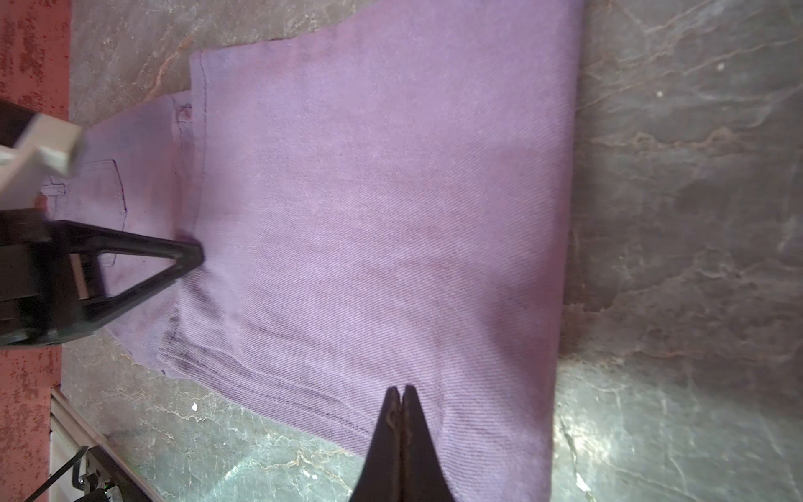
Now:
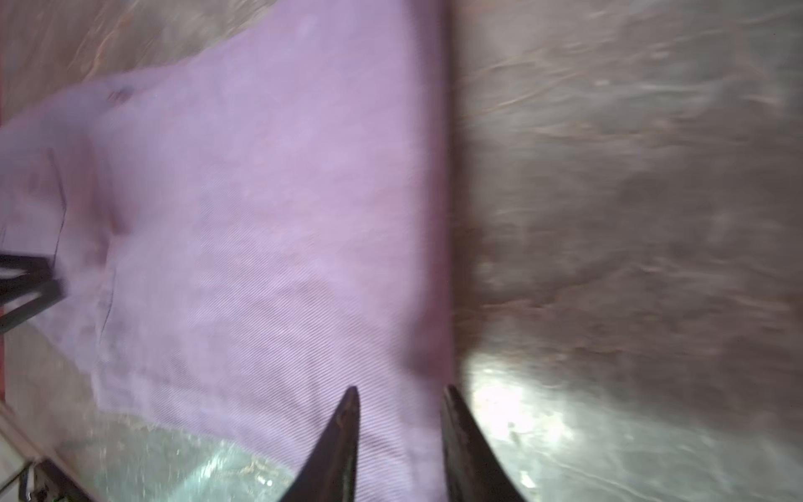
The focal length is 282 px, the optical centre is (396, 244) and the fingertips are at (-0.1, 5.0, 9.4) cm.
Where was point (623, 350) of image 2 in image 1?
[684, 355]
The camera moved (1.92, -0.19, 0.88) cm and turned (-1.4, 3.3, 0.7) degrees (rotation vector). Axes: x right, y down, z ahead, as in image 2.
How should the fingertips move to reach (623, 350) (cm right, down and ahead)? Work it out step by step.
In image 1: (684, 355)
Lens distortion: small
Without the rotation = (684, 355) rotated by (1.4, -3.3, -0.7) degrees = (652, 338)
Shift in x = 652 − 623 = 29 px
Pixels from centre = 652 − 396 = 256 px
Depth = (focal length × move right − pixels from centre × move ahead) ÷ shift = (282 × 1.92 − 256 × 0.88) ÷ 29 = (541.44 − 225.28) ÷ 29 = 316.16 ÷ 29 = 10.9 cm
Right of the camera ≈ 8.8 cm
Down from the camera ≈ 3.9 cm
From the fingertips = (right, down, depth) − fingertips = (8.8, 3.9, 10.9) − (-0.1, 5.0, 9.4) = (8.9, -1.1, 1.5) cm
Would closing now pinch that exact spot? no
